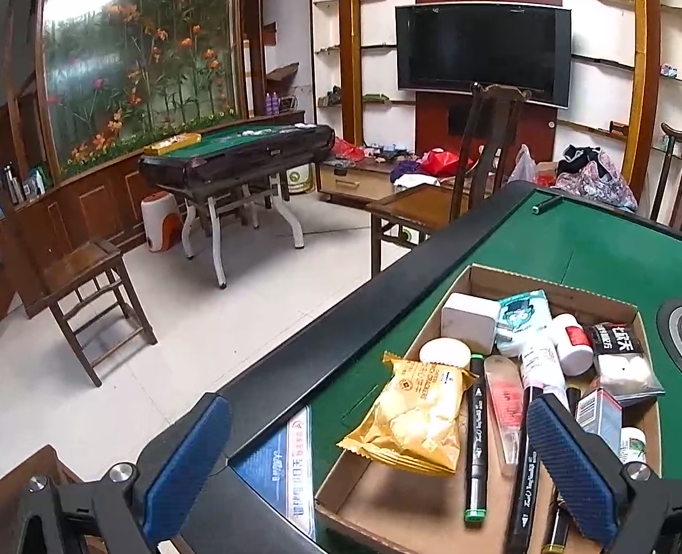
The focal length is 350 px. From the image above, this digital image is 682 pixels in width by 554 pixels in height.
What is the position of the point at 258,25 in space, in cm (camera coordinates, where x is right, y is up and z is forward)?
(-87.2, 245.1, 273.1)

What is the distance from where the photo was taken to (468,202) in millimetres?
1224

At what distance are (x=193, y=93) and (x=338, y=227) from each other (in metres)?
1.810

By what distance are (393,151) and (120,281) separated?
86.65 inches

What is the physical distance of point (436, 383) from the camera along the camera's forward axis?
191 millimetres

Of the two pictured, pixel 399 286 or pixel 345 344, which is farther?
pixel 399 286

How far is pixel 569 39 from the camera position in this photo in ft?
4.661

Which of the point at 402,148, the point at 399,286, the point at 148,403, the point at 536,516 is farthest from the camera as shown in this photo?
the point at 402,148

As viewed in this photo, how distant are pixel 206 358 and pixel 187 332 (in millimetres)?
245

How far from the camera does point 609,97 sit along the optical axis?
4.965ft

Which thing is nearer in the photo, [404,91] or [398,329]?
[398,329]

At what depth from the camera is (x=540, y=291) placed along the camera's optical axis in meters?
0.313

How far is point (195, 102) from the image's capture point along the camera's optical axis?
103.70 inches

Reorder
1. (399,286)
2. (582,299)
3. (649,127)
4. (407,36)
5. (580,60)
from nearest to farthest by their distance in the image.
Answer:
(582,299) < (399,286) < (649,127) < (580,60) < (407,36)

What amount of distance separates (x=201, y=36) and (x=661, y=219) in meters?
3.805

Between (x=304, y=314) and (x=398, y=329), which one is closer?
(x=398, y=329)

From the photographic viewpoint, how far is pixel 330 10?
2.434m

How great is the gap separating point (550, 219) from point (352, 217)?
2077mm

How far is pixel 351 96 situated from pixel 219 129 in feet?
3.839

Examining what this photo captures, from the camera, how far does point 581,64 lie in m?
1.539

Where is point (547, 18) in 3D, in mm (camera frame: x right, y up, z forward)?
(1195, 1625, 1436)

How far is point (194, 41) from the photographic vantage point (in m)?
2.369

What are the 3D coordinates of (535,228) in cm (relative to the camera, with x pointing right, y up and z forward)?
(33.3, 8.7, 53.8)
